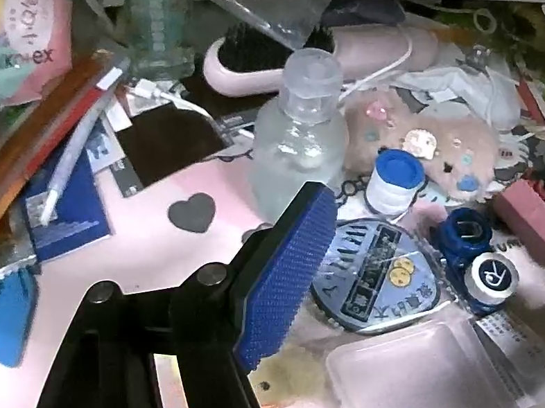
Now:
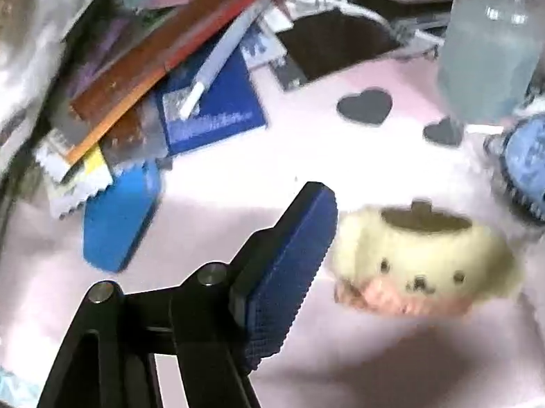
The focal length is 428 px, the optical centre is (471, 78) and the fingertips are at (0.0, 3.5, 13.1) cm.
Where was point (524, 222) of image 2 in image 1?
[327, 329]
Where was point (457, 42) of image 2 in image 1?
[261, 165]
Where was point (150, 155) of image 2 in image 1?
[23, 261]
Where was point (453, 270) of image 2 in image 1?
[258, 379]
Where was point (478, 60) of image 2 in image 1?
[278, 185]
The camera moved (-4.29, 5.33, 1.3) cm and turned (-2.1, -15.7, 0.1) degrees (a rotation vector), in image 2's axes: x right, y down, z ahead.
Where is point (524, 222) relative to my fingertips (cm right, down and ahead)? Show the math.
Same point in image 1: (327, 329)
Lens distortion: too large to triangulate
Estimated depth ≈ 18.7 cm
Right of the camera ≈ 2.4 cm
Down from the camera ≈ 6.6 cm
From the fingertips = (right, down, depth) − fingertips = (2.4, 6.6, 18.7) − (0.0, 3.5, 13.1) = (2.4, 3.1, 5.6) cm
Between the fingers? no
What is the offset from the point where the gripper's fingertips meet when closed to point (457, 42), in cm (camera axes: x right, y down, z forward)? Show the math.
Same point in image 1: (261, 165)
Lens distortion: too large to triangulate
Estimated depth ≈ 19.8 cm
Right of the camera = (x − centre x) × depth / focal length = (457 − 471) × 19.8 / 428 = -0.6 cm
Down from the camera = (y − centre y) × depth / focal length = (42 − 78) × 19.8 / 428 = -1.7 cm
From the fingertips = (right, down, depth) − fingertips = (-0.6, -1.7, 19.8) − (0.0, 3.5, 13.1) = (-0.6, -5.2, 6.7) cm
Between the fingers? no
